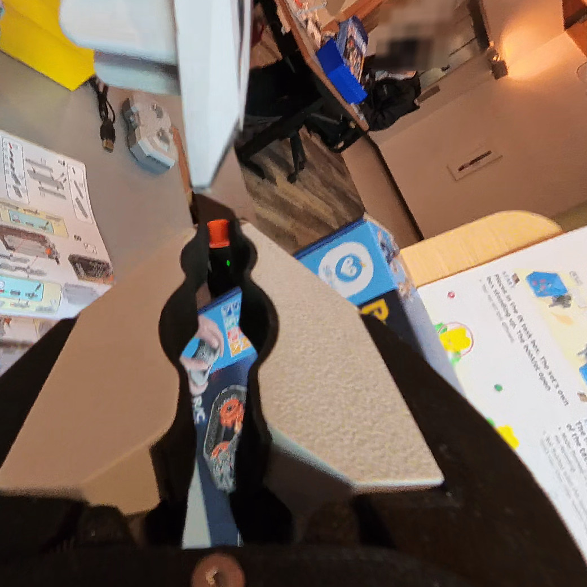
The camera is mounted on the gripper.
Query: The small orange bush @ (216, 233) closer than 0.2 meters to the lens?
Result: Yes
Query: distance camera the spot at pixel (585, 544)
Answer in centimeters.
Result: Approx. 39.8 centimeters
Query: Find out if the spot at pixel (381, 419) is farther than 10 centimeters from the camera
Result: No
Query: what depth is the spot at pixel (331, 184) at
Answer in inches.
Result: Approx. 174.2 inches
